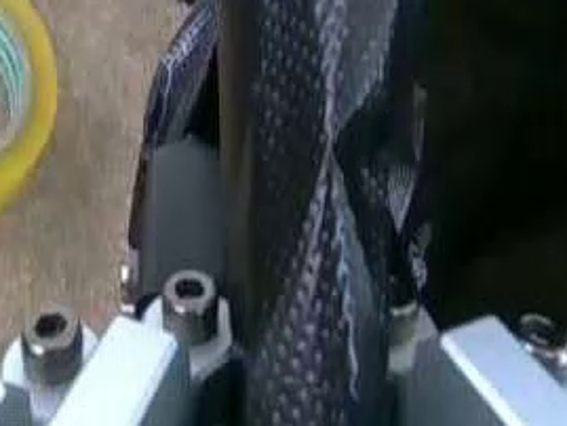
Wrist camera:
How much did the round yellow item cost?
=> Can't tell from the photo
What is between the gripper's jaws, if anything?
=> Dark, dotted, creased material
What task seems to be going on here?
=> The gripper seems to be handling an item on a tan surface.
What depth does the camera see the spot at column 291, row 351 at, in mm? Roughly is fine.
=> Roughly 87 mm.
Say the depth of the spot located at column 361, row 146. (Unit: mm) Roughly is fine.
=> Roughly 89 mm.
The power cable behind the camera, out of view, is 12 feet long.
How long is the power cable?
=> The power cable is 12 feet long.
